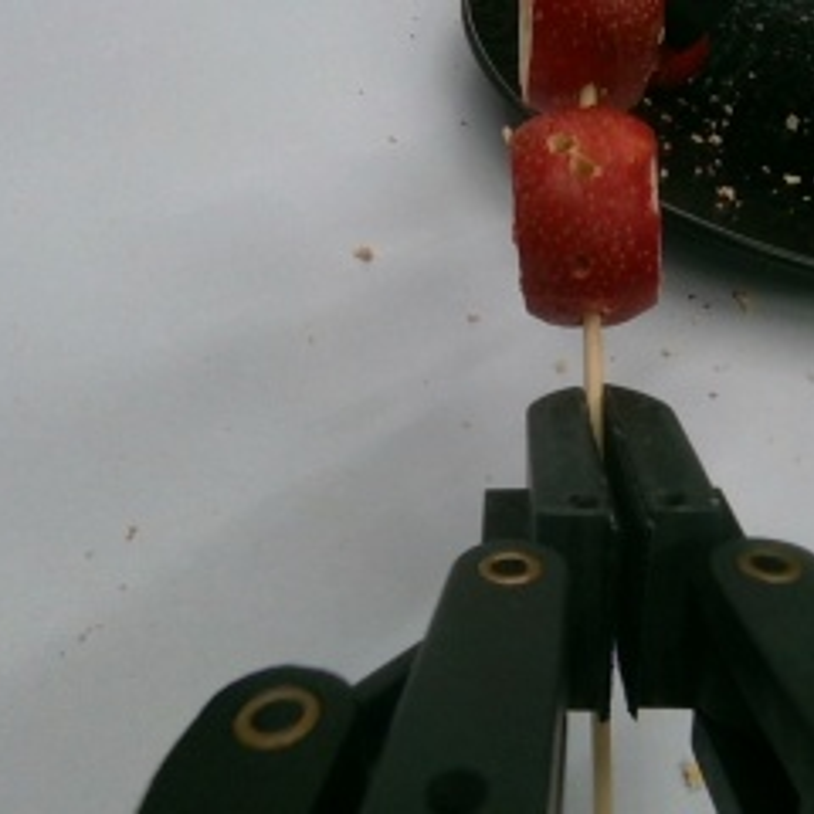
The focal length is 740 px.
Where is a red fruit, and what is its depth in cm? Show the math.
Pixel: (581, 150)
Endpoints: (582, 109), (590, 309)
Size in pixels = √((590 − 582)² + (309 − 109)²) = 200 px
Real size ≈ 2.5 cm
Distance from the camera = focal length × real size ÷ size in pixels = 740 × 2.5 ÷ 200 = 9.2 cm
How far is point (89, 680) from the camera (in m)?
0.116
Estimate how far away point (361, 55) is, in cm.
23.0
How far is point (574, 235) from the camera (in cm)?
9.2
